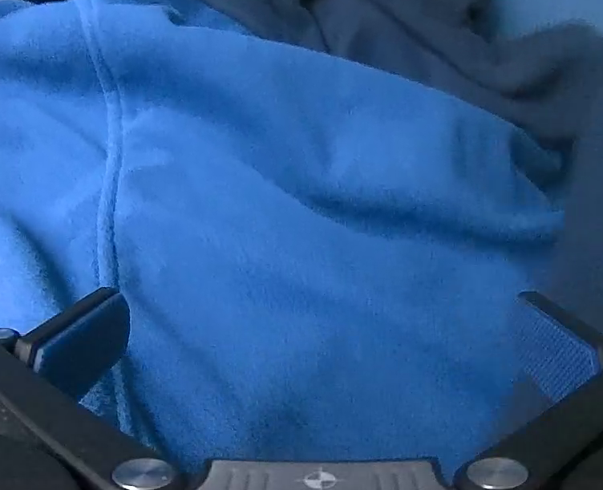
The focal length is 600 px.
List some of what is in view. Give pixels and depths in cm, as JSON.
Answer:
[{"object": "fleece hoodie", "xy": [289, 138], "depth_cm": 28.5}]

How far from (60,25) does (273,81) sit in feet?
0.38

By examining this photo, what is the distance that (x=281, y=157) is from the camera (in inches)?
11.16

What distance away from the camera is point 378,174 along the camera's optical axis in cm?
29.0

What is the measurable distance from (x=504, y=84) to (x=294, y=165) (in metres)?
0.20

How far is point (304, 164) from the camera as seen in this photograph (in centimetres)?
28.4

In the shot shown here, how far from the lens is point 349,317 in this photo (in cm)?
24.1

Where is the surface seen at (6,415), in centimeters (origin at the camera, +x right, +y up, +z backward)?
(-4.3, -2.6, -7.7)

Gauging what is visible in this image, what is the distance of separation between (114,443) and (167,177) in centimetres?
19.6

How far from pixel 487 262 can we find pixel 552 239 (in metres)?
0.04

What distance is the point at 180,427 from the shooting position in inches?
7.04

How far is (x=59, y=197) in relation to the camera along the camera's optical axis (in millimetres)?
233

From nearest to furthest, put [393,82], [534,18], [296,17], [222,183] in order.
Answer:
[222,183] < [393,82] < [296,17] < [534,18]

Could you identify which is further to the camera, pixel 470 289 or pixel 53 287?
pixel 470 289

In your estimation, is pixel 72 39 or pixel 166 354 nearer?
pixel 166 354

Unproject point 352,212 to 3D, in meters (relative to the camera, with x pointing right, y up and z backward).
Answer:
(0.025, 0.015, -0.289)

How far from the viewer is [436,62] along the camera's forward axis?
412 mm

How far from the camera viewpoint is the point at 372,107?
307 mm
